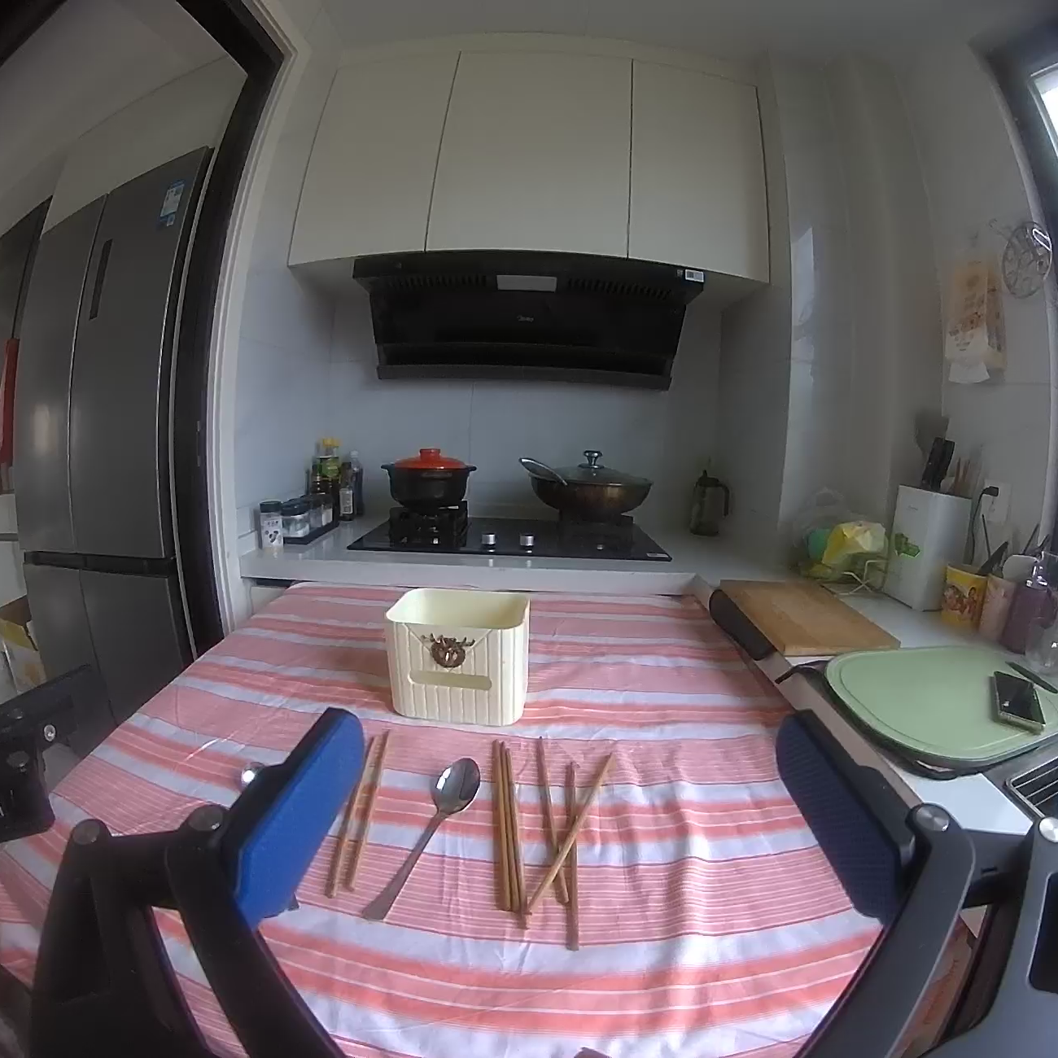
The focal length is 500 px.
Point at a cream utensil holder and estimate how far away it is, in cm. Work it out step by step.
Pixel: (456, 648)
Edge pixels: (388, 654), (527, 659)
Size in pixels = sqrt((527 - 388)^2 + (659 - 654)^2) = 139 px
Real size: about 15.6 cm
Depth = focal length * real size / size in pixels = 500 * 15.6 / 139 = 56.1 cm
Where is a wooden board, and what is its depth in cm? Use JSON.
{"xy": [805, 622], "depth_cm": 70.1}
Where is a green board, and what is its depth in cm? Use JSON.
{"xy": [927, 699], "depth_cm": 47.0}
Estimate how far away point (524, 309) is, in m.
1.222
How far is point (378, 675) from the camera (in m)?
0.631
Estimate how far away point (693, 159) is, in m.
0.958
